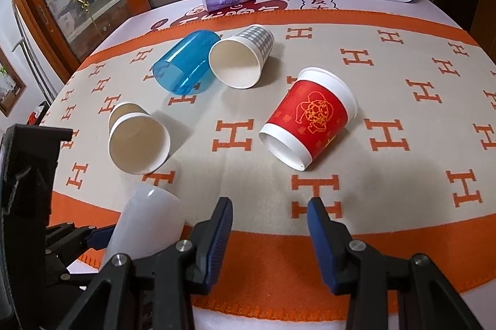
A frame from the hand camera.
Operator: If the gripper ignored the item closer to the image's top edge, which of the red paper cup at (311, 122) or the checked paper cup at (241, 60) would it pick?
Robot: The red paper cup
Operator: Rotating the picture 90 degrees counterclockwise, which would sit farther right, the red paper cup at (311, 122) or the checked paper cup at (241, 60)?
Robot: The red paper cup
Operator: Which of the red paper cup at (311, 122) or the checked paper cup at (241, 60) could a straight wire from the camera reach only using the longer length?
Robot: The checked paper cup
